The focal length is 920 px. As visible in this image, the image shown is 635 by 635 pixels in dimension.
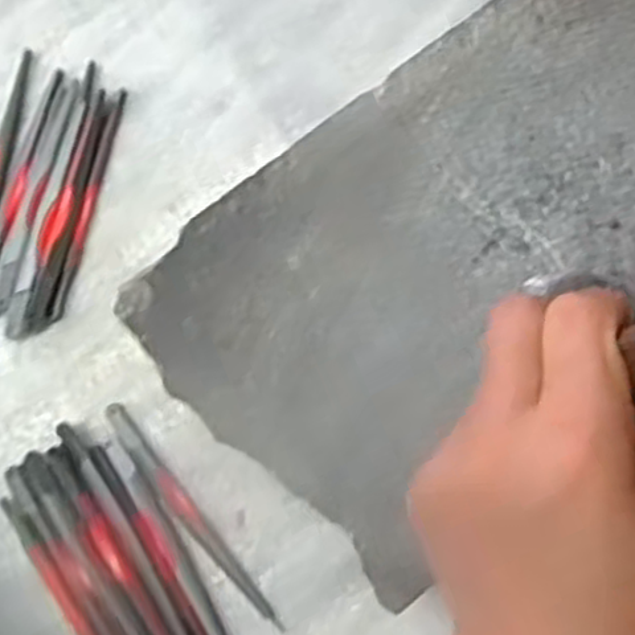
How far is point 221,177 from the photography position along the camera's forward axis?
1.313 ft

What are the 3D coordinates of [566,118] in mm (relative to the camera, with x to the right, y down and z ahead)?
(93, -75, 330)

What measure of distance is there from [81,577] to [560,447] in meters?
0.22

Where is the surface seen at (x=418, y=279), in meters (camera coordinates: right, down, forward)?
(0.037, -0.014, 0.328)

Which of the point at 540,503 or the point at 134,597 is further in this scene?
the point at 134,597

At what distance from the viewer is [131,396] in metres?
0.39

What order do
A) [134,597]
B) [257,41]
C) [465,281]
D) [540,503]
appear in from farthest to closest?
[257,41] → [134,597] → [465,281] → [540,503]

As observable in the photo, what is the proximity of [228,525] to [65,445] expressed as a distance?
2.80 inches

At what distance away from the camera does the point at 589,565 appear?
22.7cm

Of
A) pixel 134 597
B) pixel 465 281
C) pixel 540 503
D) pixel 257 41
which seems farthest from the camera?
pixel 257 41

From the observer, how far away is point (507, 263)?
324mm

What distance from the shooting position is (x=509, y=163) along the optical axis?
32.9cm

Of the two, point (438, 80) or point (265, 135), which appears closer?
point (438, 80)

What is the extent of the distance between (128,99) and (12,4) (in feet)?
0.24

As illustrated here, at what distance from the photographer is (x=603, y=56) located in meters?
0.33

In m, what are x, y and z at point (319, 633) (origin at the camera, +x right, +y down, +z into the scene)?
(0.003, 0.119, 0.371)

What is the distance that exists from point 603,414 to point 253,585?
19.0 centimetres

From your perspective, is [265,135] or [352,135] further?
[265,135]

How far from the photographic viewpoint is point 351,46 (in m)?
0.40

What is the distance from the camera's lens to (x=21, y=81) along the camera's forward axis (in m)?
0.42

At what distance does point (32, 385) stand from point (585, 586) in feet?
0.83

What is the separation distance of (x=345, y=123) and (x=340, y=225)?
0.127 feet

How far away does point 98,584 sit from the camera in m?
0.37
